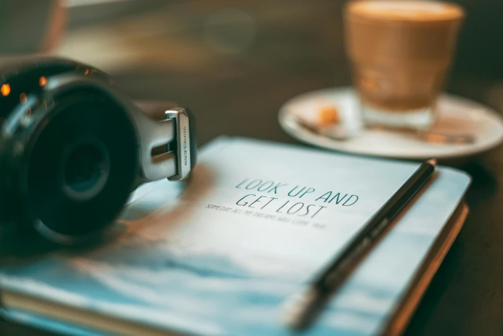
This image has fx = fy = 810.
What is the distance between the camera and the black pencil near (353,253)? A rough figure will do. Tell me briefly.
37 cm or so.
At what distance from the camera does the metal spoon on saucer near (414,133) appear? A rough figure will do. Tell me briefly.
Looks like 61 cm.
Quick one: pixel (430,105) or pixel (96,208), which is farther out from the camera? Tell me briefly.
Looks like pixel (430,105).
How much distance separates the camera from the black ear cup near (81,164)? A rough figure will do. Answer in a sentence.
Its depth is about 38 cm.
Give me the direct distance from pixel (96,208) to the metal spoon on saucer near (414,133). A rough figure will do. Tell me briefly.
Roughly 30 cm in a straight line.
